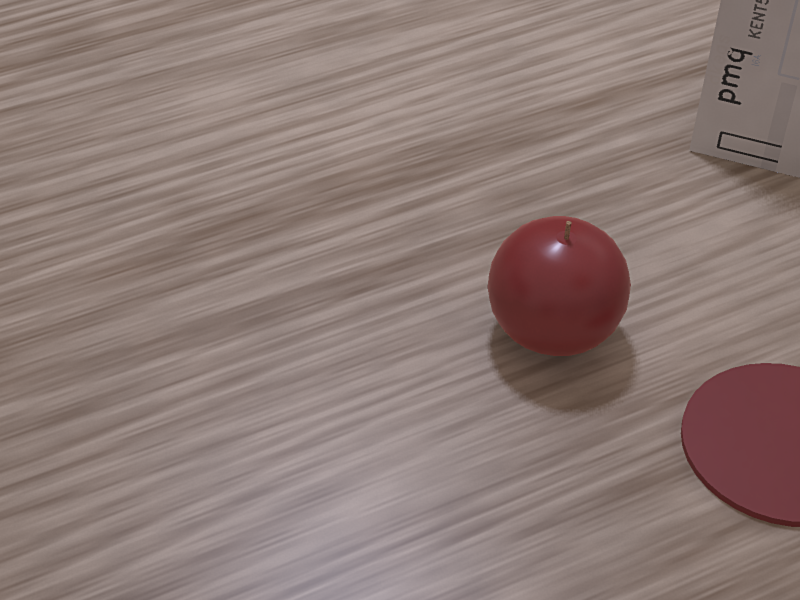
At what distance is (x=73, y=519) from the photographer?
85.5 centimetres

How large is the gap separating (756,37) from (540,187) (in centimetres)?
14.3

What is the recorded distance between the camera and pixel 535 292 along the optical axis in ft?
2.96

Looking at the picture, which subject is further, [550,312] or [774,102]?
[774,102]

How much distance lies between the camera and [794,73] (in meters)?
1.01

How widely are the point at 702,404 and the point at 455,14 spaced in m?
0.34

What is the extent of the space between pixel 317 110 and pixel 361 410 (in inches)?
9.20

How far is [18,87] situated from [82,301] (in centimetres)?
18.3

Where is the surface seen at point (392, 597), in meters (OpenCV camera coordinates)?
(-0.003, 0.134, 0.833)

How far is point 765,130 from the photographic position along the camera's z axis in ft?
3.41

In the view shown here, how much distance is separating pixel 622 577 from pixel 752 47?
32.0cm

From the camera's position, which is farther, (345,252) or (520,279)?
(345,252)

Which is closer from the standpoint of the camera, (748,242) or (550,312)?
(550,312)

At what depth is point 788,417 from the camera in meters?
0.92

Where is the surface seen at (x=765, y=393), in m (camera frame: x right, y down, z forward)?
(0.183, 0.047, 0.929)

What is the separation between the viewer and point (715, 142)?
105.6 cm

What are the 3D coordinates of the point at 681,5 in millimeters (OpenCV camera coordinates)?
(177, -186, 1169)

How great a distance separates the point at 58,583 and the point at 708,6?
1.894 feet

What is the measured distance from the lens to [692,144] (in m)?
1.06

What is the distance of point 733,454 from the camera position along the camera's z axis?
2.949 ft

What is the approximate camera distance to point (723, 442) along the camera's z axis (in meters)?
0.90
